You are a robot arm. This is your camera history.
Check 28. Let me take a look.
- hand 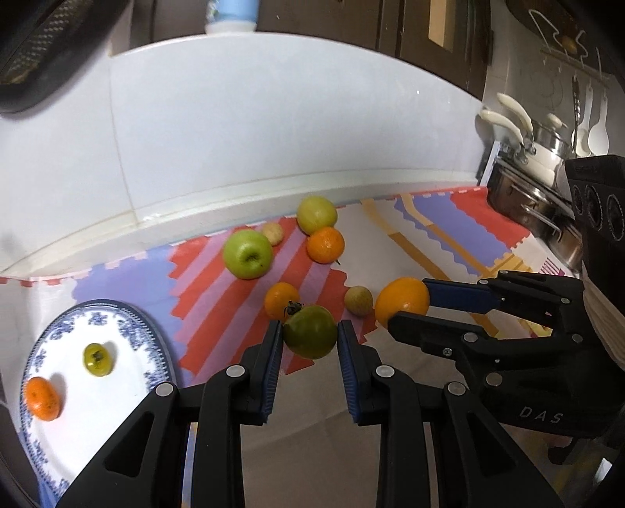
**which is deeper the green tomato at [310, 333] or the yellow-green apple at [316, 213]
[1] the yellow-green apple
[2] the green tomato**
1

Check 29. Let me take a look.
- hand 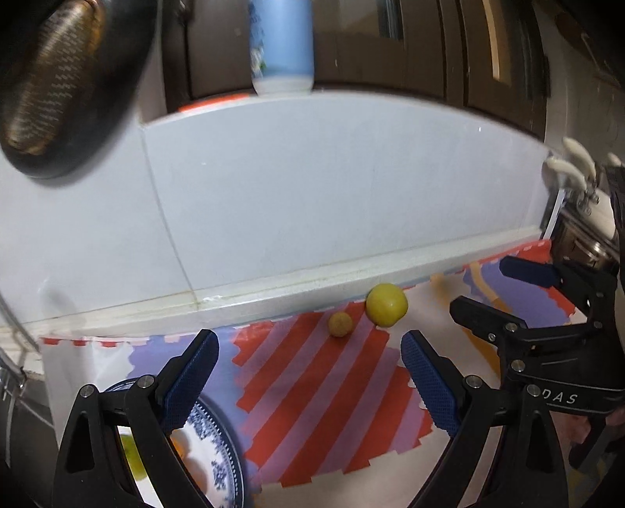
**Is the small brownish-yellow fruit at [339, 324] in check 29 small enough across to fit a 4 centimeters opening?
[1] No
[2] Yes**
2

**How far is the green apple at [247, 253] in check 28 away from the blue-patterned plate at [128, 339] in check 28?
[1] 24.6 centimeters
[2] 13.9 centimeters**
2

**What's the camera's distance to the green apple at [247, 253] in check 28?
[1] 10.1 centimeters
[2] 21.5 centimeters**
2

